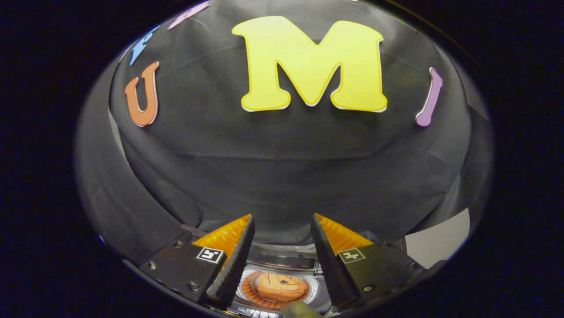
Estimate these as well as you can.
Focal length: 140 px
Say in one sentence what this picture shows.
It shows a two-fingered gripper facing a dark cloth with several coloured letter shapes on it.
Which sits further from the lens, the spot at (221, 88) or the spot at (243, 125)? Reply in plain English.
The farther one is the spot at (243, 125).
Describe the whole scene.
A wide, rounded camera view shows colourful letter shapes spread over a dark, wrinkled cloth, with a big yellow M in the middle. Two black gripper fingers with orange ridged tips and square black-and-white markers reach in from the bottom. Between the fingers is a shiny surface with a round orange-brown shape.
The black cloth wall at (282, 177) or the spot at (361, 120): which one is nearer the camera? Reply in plain English.
The spot at (361, 120).
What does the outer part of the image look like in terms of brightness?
Very dark, almost black.
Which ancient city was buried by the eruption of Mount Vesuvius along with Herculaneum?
Pompeii was buried by the eruption in AD 79.
